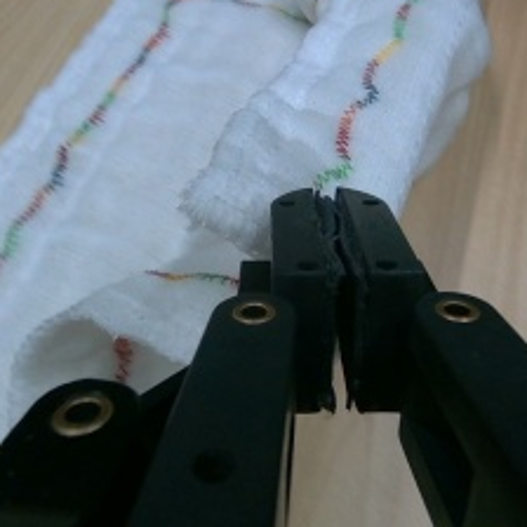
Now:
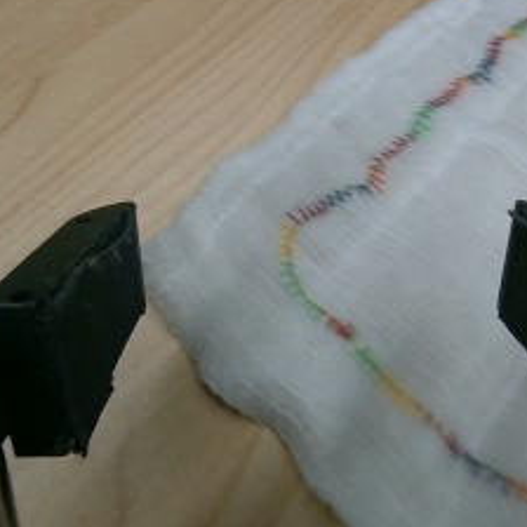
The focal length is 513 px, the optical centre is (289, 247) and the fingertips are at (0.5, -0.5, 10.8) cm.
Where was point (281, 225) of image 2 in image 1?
out of view
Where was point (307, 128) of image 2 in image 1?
out of view
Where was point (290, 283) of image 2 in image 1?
out of view
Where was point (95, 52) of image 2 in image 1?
out of view
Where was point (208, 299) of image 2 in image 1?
out of view
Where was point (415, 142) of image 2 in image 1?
[6, 259]
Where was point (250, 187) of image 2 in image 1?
out of view
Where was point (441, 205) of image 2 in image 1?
[29, 301]
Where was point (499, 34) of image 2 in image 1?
[64, 143]
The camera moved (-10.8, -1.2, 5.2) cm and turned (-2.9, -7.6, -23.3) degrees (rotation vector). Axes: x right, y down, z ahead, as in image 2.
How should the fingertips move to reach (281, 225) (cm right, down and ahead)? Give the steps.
Match in image 1: out of view, so can't triangulate
Depth by eye: about 13.5 cm
Right of the camera = (x - centre x) * depth / focal length = (281 - 289) * 13.5 / 513 = -0.2 cm
Down from the camera = (y - centre y) * depth / focal length = (225 - 247) * 13.5 / 513 = -0.6 cm
Offset = (right, down, depth) - fingertips = (-0.2, -0.6, 13.5) - (0.5, -0.5, 10.8) = (-0.7, -0.1, 2.7) cm
Between the fingers? no
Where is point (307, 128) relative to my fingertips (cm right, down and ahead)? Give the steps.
Match in image 1: out of view, so can't triangulate
Depth by eye: about 14.9 cm
Right of the camera = (x - centre x) * depth / focal length = (307 - 289) * 14.9 / 513 = 0.5 cm
Down from the camera = (y - centre y) * depth / focal length = (128 - 247) * 14.9 / 513 = -3.5 cm
Offset = (right, down, depth) - fingertips = (0.5, -3.5, 14.9) - (0.5, -0.5, 10.8) = (0.0, -3.0, 4.1) cm
Between the fingers? no
